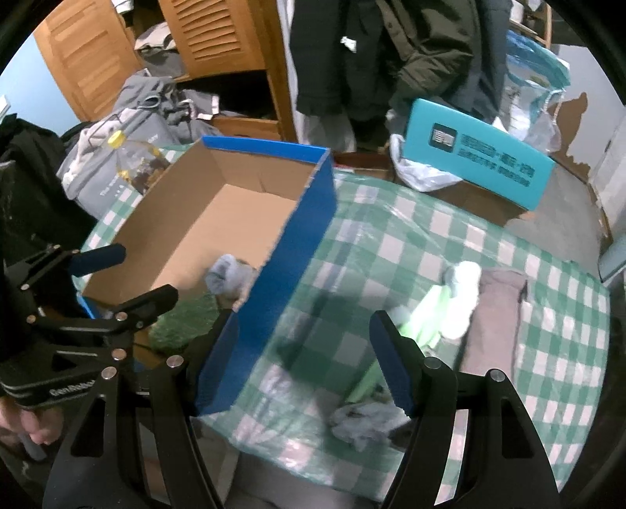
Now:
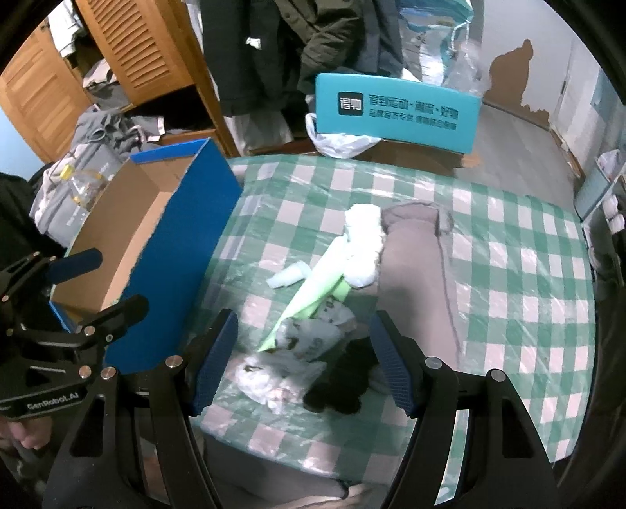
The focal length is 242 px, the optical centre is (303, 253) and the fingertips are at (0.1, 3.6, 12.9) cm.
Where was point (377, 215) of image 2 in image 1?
[478, 275]
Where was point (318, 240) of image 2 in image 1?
[415, 284]
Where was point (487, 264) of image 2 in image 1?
[539, 327]
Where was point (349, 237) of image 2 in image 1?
[454, 292]
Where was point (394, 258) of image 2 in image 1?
[484, 317]
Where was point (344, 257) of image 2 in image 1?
[443, 310]
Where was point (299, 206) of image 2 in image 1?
[400, 243]
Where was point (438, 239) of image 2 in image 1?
[519, 306]
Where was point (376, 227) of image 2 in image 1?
[476, 286]
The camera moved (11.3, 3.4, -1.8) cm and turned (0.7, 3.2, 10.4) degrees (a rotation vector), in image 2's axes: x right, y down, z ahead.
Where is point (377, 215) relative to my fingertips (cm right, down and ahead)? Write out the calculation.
Same point in image 1: (478, 275)
Lens distortion: too large to triangulate
Depth by eye ≈ 25.7 cm
Right of the camera ≈ 8.2 cm
Down from the camera ≈ -4.2 cm
From the fingertips = (right, down, depth) − fingertips = (8.2, -4.2, 25.7) − (0.1, 3.6, 12.9) = (8.1, -7.8, 12.8) cm
Would closing now pinch that exact spot? no
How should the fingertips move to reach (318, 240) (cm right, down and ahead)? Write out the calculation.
Same point in image 1: (415, 284)
Lens distortion: too large to triangulate
Depth by eye ≈ 30.5 cm
Right of the camera = (x − centre x) × depth / focal length = (318 − 303) × 30.5 / 242 = 1.9 cm
Down from the camera = (y − centre y) × depth / focal length = (240 − 253) × 30.5 / 242 = -1.6 cm
From the fingertips = (right, down, depth) − fingertips = (1.9, -1.6, 30.5) − (0.1, 3.6, 12.9) = (1.8, -5.2, 17.6) cm
Would closing now pinch that exact spot? no
